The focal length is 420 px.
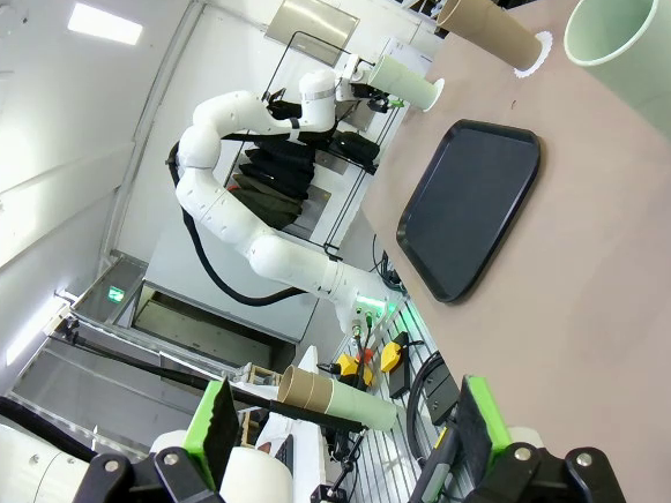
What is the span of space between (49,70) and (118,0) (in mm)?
796

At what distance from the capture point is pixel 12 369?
2.78 meters

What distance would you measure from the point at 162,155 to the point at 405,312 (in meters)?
4.04

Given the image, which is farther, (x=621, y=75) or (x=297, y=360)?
(x=297, y=360)

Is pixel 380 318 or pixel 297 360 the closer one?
pixel 380 318

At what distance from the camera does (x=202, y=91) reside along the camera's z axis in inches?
159.34

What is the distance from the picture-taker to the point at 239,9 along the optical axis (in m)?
3.78

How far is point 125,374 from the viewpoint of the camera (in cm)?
336.2

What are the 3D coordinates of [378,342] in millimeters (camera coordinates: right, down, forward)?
(111, 234, 1059)

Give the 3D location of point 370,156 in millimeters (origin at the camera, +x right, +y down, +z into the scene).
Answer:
(355, -981, 4217)

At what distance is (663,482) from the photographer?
7.22 inches

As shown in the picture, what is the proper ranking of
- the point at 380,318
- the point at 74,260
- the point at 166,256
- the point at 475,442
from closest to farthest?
the point at 475,442, the point at 380,318, the point at 74,260, the point at 166,256

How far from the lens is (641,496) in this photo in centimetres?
19.3

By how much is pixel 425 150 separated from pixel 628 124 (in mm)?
559

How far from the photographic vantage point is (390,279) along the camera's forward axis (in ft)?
3.53

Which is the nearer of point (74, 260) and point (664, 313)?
point (664, 313)

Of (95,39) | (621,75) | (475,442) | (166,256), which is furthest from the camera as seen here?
(166,256)

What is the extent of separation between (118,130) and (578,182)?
394.1 cm

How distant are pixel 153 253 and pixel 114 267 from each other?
0.60 m

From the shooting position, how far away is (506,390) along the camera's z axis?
0.38 metres

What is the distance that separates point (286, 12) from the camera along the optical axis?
150.56 inches

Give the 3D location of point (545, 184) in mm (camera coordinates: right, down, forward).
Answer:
(250, -83, 452)

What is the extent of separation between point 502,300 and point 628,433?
234 mm
